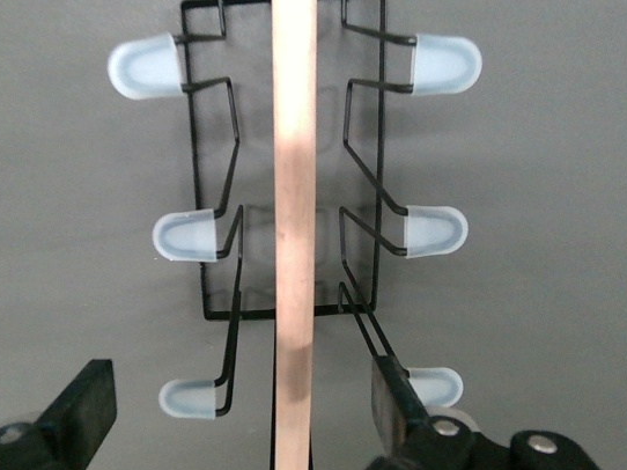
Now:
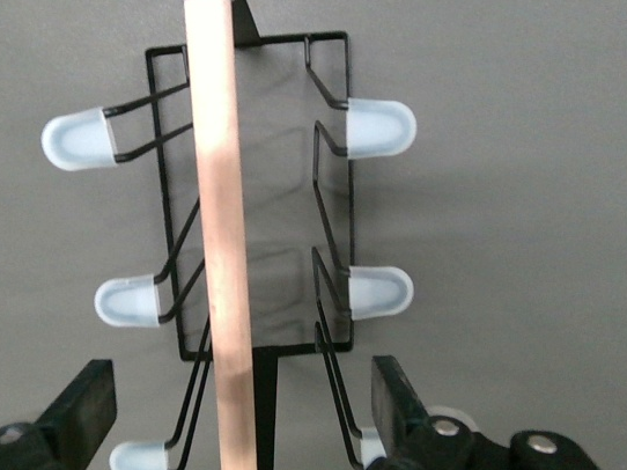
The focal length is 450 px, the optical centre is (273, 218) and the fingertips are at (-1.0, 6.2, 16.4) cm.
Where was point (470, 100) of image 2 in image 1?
[502, 63]
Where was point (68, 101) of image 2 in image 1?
[99, 53]
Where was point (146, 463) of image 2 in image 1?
[195, 400]
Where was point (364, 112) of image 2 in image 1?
[432, 49]
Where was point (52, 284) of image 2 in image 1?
[76, 241]
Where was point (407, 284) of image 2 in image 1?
[463, 223]
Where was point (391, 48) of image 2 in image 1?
[426, 8]
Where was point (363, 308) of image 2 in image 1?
[419, 246]
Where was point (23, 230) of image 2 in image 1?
[49, 185]
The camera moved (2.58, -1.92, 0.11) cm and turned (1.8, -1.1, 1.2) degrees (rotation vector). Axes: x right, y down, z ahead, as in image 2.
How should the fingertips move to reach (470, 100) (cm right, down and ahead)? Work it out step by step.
Match in image 1: (502, 63)
Lens distortion: small
With the camera's turn undone = (502, 63) rotated by (-1.8, 1.1, -1.2) degrees = (507, 72)
Shift in x = 507 - 470 = 37 px
Pixels from centre = 507 - 273 = 234 px
Depth = (focal length × move right - pixels from centre × move ahead) / shift = (450 × 2.58 - 234 × 0.11) / 37 = (1161 - 25.74) / 37 = 1135.26 / 37 = 30.7 cm
Right of the camera ≈ 13.6 cm
Down from the camera ≈ -8.2 cm
Offset = (right, down, depth) - fingertips = (13.6, -8.2, 30.7) - (-1.0, 6.2, 16.4) = (14.6, -14.4, 14.3) cm
If I closed now, would that point be between the fingertips? no
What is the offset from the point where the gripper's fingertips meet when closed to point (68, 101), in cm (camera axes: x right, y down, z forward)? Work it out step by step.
Match in image 1: (99, 53)
Lens distortion: small
With the camera's turn undone = (99, 53) rotated by (-1.8, 1.1, -1.2) degrees = (107, 73)
Shift in x = 107 - 68 = 39 px
Pixels from centre = 107 - 273 = -166 px
Depth = (focal length × move right - pixels from centre × move ahead) / shift = (450 × 2.58 - (-166) × 0.11) / 39 = (1161 - (-18.26)) / 39 = 1179.26 / 39 = 30.2 cm
Right of the camera = (x - centre x) × depth / focal length = (68 - 273) × 30.2 / 450 = -13.8 cm
Down from the camera = (y - centre y) × depth / focal length = (101 - 218) × 30.2 / 450 = -7.9 cm
Offset = (right, down, depth) - fingertips = (-13.8, -7.9, 30.2) - (-1.0, 6.2, 16.4) = (-12.8, -14.1, 13.8) cm
If I closed now, would that point be between the fingertips? no
